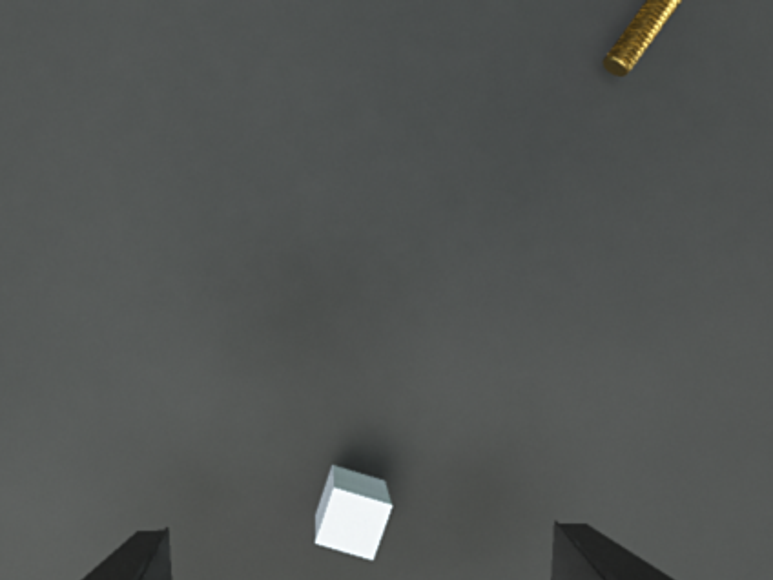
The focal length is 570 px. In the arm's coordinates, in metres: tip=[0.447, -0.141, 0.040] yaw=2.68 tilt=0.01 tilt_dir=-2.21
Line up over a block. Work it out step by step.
Block: at (352, 513)
Going straight down, the gripper lands at: (342, 424)
Offset right in the image ≈ 0.002 m
Offset up in the image ≈ -0.027 m
Image right, in the arm's axes = (cos(yaw), sin(yaw)) = (cos(2.68), sin(2.68)) = (-0.895, 0.445)
Image up, in the arm's axes = (-sin(yaw), cos(yaw)) = (-0.445, -0.895)
Move = offset right * image right + offset up * image up = 0.002 * (-0.895, 0.445) + (-0.027) * (-0.445, -0.895) = (0.010, 0.025) m
Target = tip + move = (0.447, -0.141) + (0.010, 0.025) = (0.457, -0.116) m
Length of the move = sqrt(0.010^2 + 0.025^2) = 0.027 m
Lined up before the move (within 0.02 m)? 0.027 >= 0.02, so no
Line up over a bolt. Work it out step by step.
Bolt: at (639, 35)
Going straight down, the gripper lands at: (342, 424)
Offset right in the image ≈ 0.100 m
Offset up in the image ≈ 0.137 m
Image right, in the arm's axes = (cos(yaw), sin(yaw)) = (cos(2.68), sin(2.68)) = (-0.895, 0.445)
Image up, in the arm's axes = (-sin(yaw), cos(yaw)) = (-0.445, -0.895)
Move = offset right * image right + offset up * image up = 0.100 * (-0.895, 0.445) + 0.137 * (-0.445, -0.895) = (-0.150, -0.078) m
Target = tip + move = (0.447, -0.141) + (-0.150, -0.078) = (0.297, -0.219) m
Length of the move = sqrt((-0.150)^2 + (-0.078)^2) = 0.169 m
Lined up before the move (within 0.02 m)? 0.169 >= 0.02, so no
